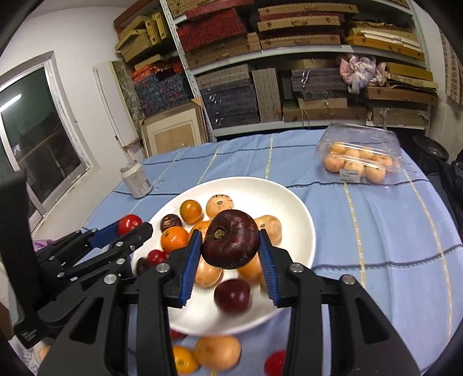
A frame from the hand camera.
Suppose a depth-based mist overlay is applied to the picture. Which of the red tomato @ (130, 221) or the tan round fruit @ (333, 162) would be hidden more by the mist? The tan round fruit
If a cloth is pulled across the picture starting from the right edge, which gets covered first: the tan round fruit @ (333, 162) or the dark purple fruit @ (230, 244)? The tan round fruit
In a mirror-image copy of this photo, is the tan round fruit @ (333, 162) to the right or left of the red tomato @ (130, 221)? Left
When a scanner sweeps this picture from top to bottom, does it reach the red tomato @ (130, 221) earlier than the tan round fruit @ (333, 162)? No
